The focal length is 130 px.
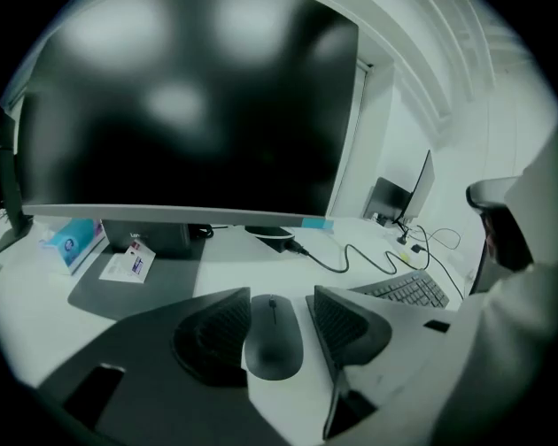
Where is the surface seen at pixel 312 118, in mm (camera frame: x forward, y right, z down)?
(106, 31, -100)

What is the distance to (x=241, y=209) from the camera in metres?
0.124

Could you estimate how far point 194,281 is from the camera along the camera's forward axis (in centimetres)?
16.8

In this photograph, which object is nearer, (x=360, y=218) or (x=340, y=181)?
(x=360, y=218)

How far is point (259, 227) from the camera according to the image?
1.061 ft

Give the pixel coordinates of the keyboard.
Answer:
[409,287]

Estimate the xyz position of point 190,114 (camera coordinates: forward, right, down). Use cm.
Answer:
(7.7, -7.0, -8.6)

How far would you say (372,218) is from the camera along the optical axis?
2.186 ft

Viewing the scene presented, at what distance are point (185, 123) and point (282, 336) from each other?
0.756 ft

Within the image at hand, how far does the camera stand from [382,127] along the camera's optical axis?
1.709 feet

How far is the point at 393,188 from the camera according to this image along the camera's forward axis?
24.01 inches

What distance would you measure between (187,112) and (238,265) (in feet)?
0.733

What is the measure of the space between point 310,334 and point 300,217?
150mm

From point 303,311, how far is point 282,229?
19.4 cm

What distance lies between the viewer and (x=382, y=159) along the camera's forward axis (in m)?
0.569

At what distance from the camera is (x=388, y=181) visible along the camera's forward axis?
572 mm

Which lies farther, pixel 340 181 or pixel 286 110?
pixel 340 181

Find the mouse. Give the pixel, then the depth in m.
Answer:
(273,336), 0.125 m
